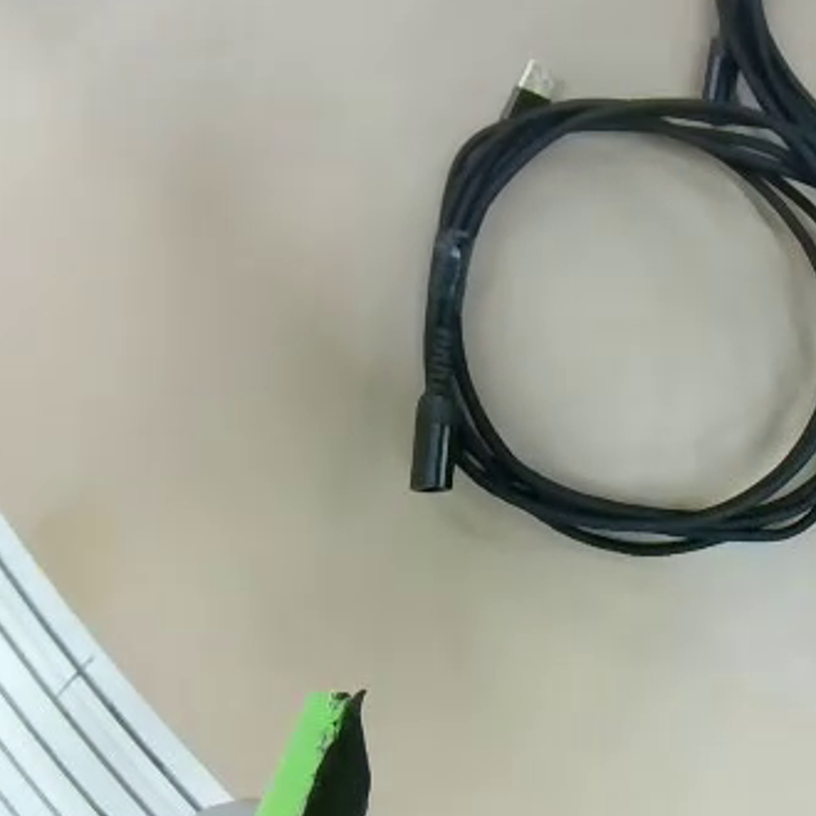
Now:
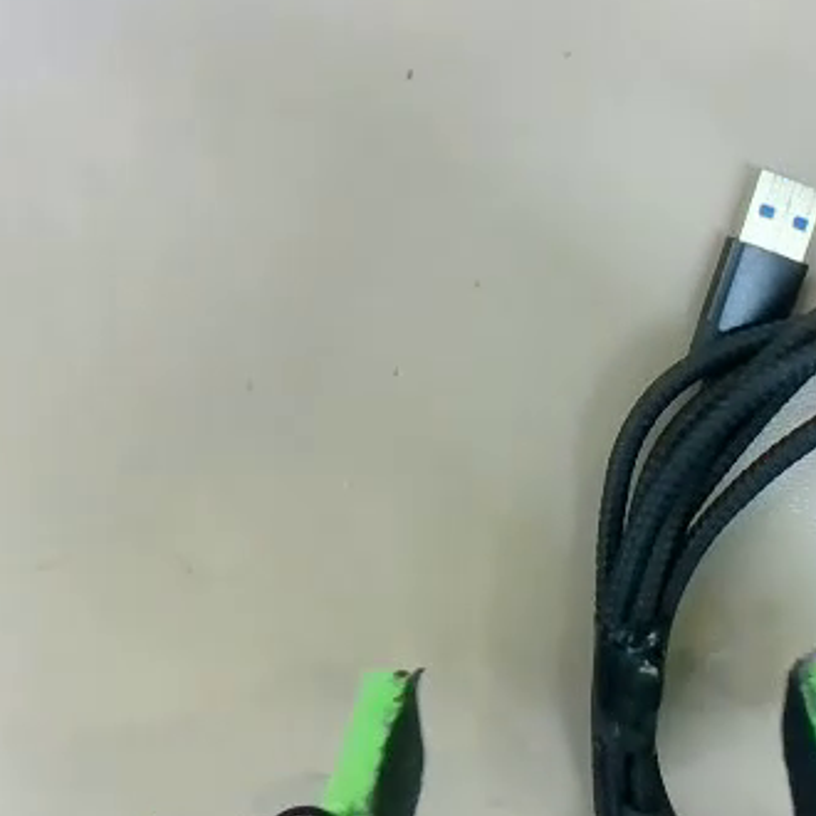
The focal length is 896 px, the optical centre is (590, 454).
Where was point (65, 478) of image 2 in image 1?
[188, 186]
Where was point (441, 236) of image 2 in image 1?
[393, 86]
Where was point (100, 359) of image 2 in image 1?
[225, 130]
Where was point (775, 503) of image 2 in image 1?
[530, 210]
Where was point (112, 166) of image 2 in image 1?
[253, 50]
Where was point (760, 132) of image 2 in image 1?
[536, 51]
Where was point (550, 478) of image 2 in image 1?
[424, 191]
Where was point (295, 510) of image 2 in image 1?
[301, 202]
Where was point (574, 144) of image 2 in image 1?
[455, 53]
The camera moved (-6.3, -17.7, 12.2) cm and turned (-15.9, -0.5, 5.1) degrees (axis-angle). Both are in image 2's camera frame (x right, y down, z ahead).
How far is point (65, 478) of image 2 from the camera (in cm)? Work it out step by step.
In image 1: (188, 186)
Lens distortion: too large to triangulate
Depth ≈ 15.5 cm
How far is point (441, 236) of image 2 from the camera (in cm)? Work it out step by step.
In image 1: (393, 86)
Lens distortion: too large to triangulate
Depth ≈ 14.4 cm
